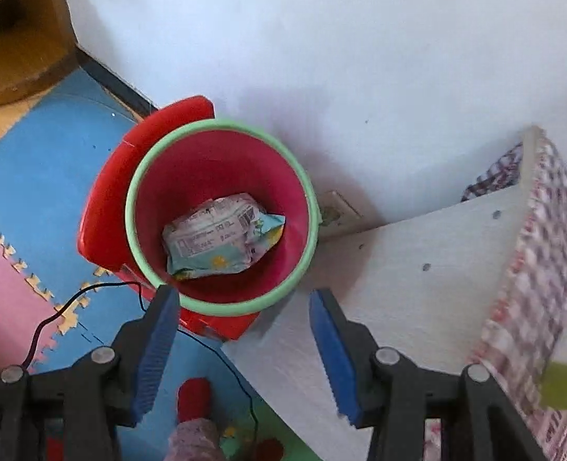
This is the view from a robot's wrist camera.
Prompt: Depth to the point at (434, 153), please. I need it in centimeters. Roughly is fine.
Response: 38cm

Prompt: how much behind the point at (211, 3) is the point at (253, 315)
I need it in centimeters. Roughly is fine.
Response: 23cm

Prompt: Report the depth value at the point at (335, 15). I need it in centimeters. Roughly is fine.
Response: 29cm

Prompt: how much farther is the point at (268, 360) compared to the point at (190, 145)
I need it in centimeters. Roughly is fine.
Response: 11cm

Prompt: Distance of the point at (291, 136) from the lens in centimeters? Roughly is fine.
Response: 53cm

